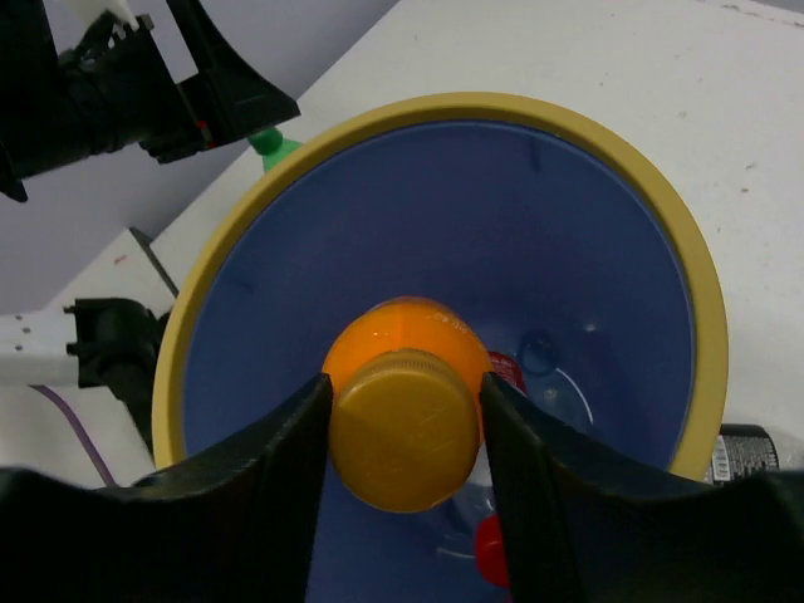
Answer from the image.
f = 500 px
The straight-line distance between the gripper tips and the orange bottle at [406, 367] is 2.4 centimetres.
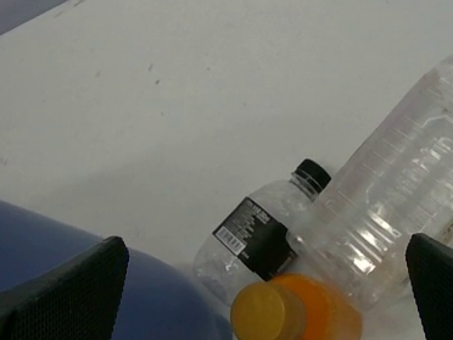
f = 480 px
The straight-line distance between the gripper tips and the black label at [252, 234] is 22.8 centimetres.
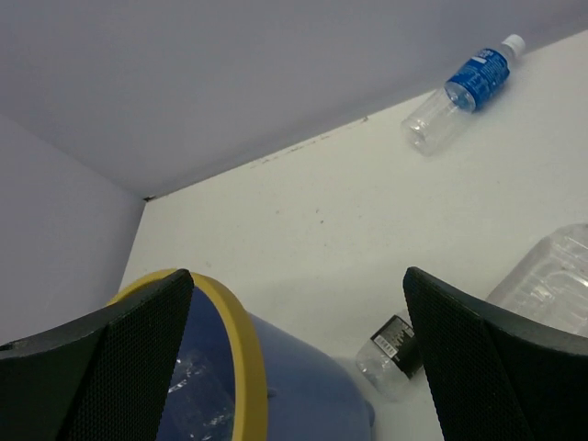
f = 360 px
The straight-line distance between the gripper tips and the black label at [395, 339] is 29.8 centimetres.
